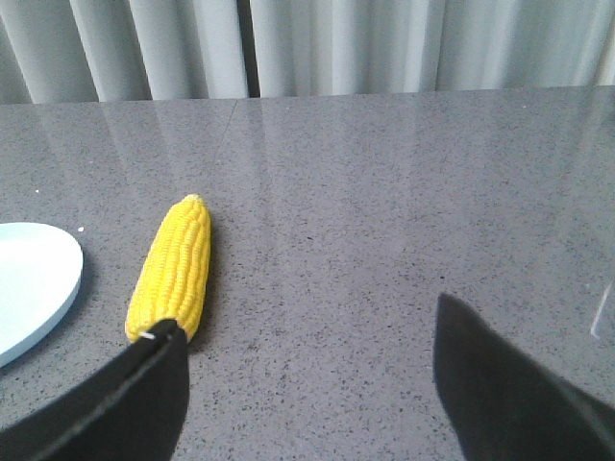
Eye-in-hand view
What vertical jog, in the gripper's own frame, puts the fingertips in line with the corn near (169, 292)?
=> down 9.6cm
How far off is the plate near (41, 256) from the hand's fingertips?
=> 40.1cm
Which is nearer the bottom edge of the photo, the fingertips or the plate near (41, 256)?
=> the fingertips
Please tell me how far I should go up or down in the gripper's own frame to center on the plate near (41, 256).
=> down 11.4cm
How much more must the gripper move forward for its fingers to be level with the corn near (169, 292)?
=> 20.0cm
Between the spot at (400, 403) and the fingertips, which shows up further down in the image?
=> the spot at (400, 403)
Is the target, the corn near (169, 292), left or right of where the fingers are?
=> left
